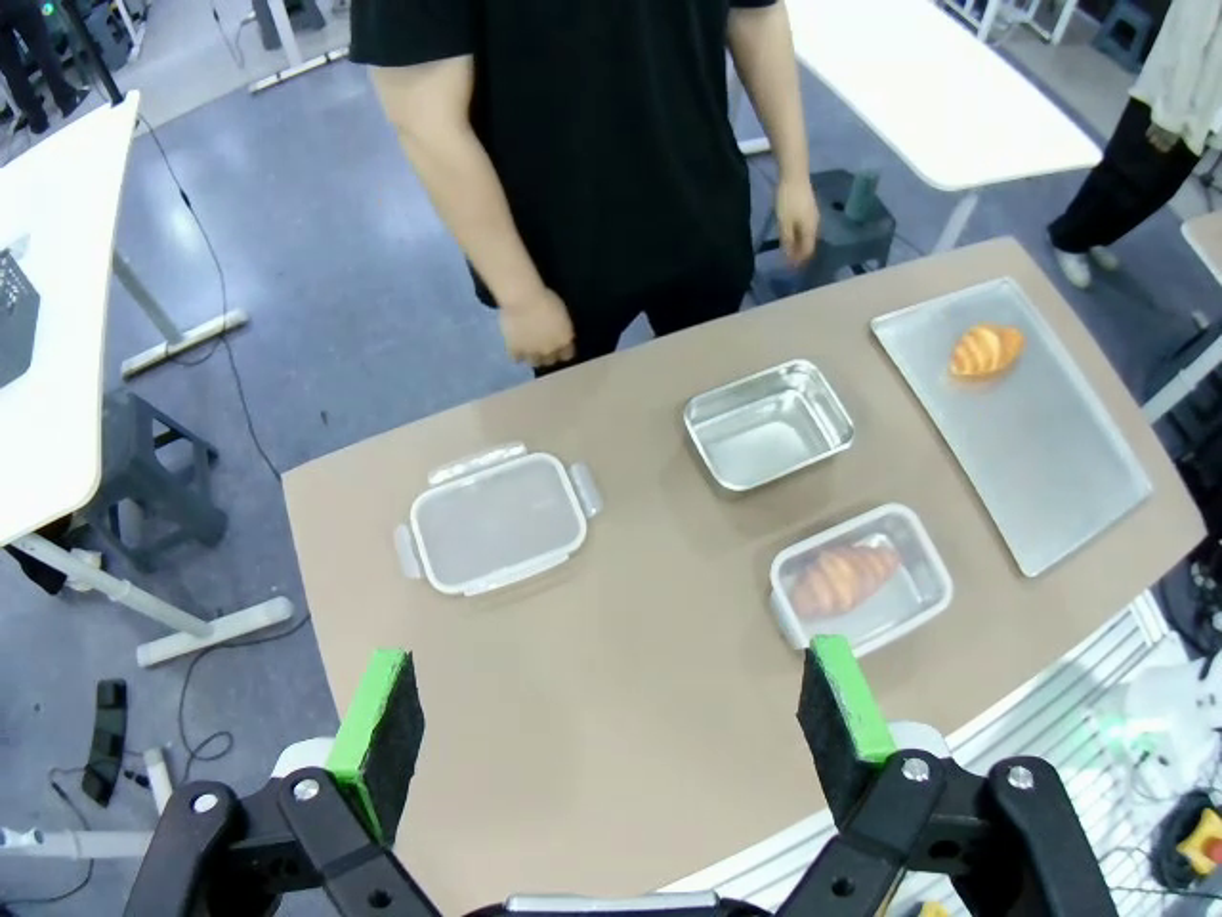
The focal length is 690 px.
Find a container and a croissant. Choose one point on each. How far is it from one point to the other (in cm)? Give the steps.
Container: at (760, 428), depth ≈ 83.8 cm
Croissant: at (986, 352), depth ≈ 84.4 cm
Gap in the image plane ≈ 34.7 cm
Depth gap = 84.4 − 83.8 = 0.6 cm
Straight-line distance = √(gap in the image plane² + depth gap²) = √(34.7² + 0.6²) = 34.7 cm
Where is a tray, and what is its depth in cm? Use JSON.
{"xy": [1041, 449], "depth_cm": 82.9}
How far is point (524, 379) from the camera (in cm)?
189.3
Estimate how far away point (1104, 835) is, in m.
0.720
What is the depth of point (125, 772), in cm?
139.6
